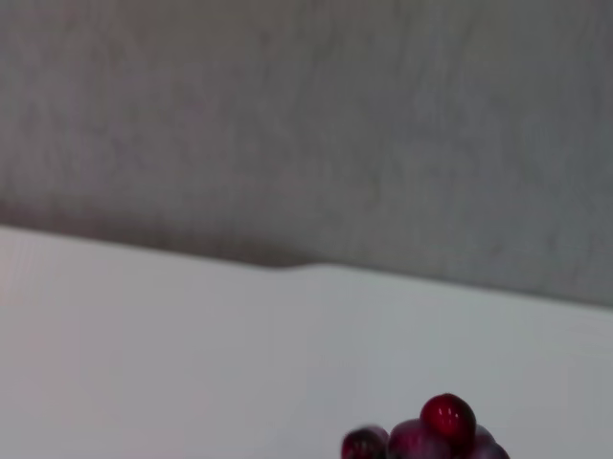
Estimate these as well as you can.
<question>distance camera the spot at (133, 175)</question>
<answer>Estimated at 53.3 cm.</answer>
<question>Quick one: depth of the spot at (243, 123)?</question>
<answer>Depth: 47.6 cm.</answer>
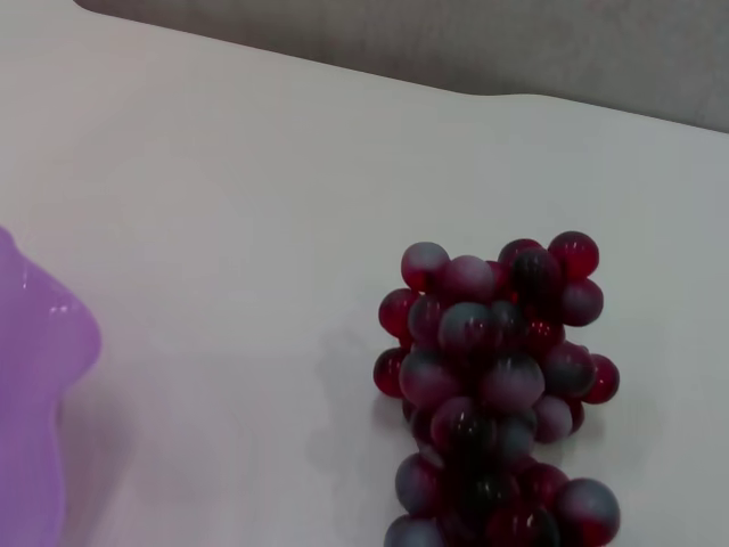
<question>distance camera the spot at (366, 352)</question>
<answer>Estimated at 29.1 cm.</answer>
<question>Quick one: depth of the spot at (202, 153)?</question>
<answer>Depth: 40.1 cm.</answer>
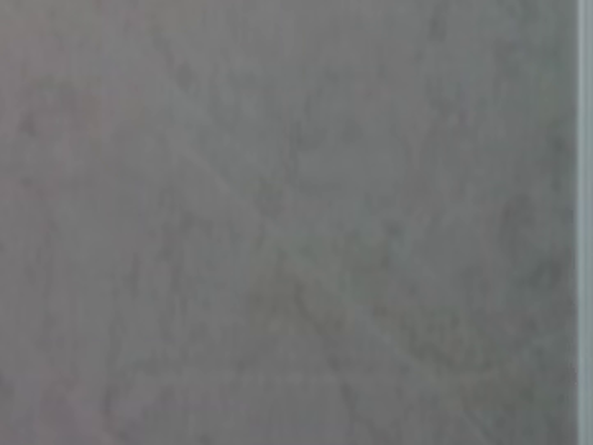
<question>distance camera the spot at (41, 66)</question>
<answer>Estimated at 61.9 cm.</answer>
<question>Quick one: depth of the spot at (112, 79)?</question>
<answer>Depth: 62.3 cm.</answer>
